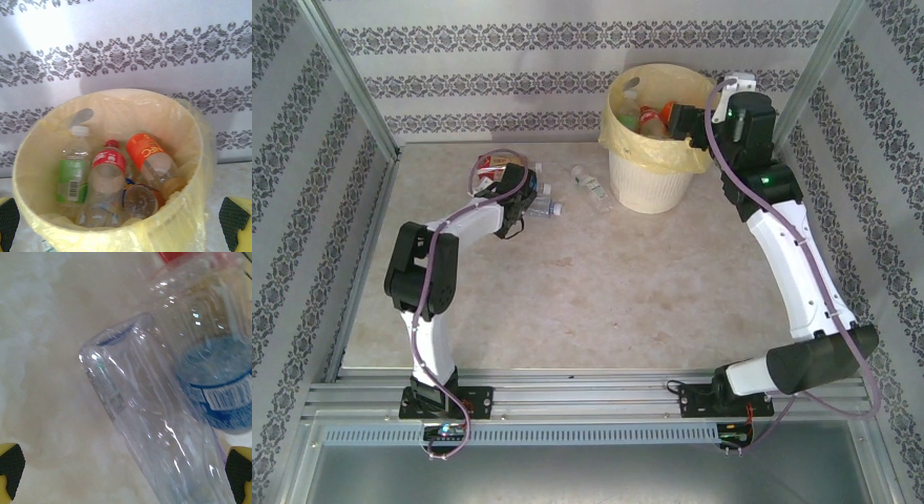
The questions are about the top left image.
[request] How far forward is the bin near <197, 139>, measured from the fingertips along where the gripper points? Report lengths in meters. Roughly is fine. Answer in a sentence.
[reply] The fingertips would come level with the bin near <197, 139> after a forward move of 0.17 meters.
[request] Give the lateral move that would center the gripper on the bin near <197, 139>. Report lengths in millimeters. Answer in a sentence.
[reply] The left/right gap between the gripper fingers and the bin near <197, 139> measures 105 millimeters right.
